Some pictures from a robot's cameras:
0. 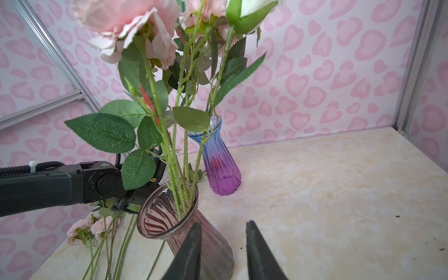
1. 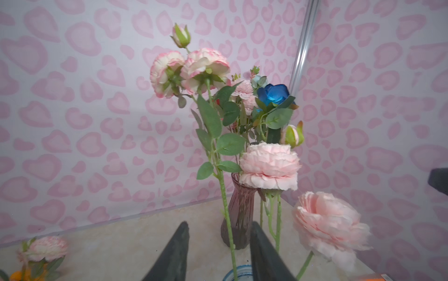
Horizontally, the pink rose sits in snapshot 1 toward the right.
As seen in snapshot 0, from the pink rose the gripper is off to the right.
